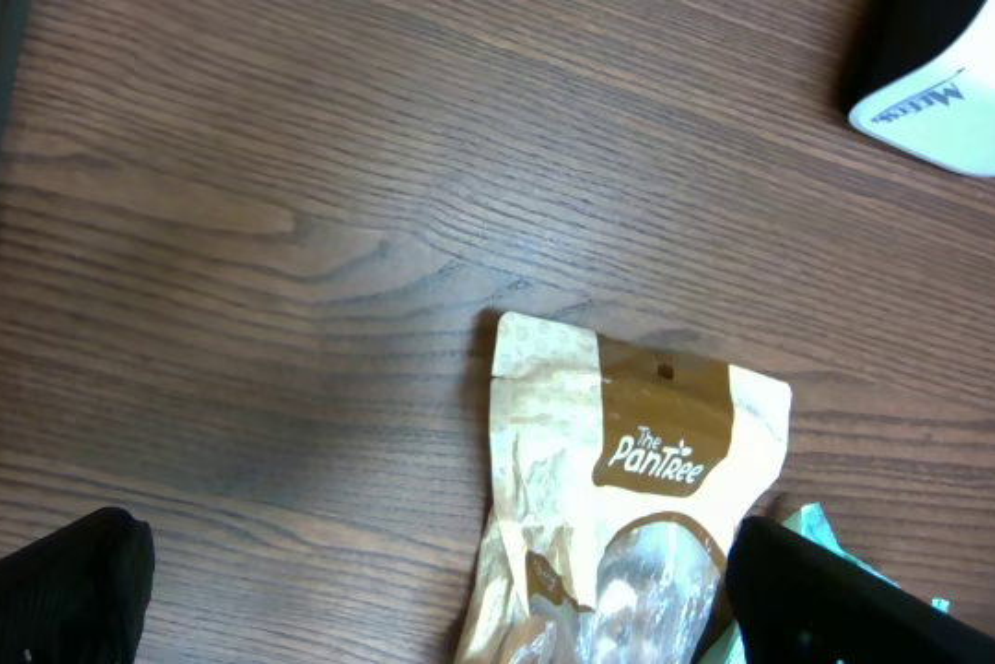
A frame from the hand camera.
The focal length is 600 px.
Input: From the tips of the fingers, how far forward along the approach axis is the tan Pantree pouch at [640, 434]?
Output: ~0.12 meters
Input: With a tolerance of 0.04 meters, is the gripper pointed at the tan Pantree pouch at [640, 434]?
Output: no
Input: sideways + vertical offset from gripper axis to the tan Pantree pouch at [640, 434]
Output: 0.08 meters right and 0.07 meters down
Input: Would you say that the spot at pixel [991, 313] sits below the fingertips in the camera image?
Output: no
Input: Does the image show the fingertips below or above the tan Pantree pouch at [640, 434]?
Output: below
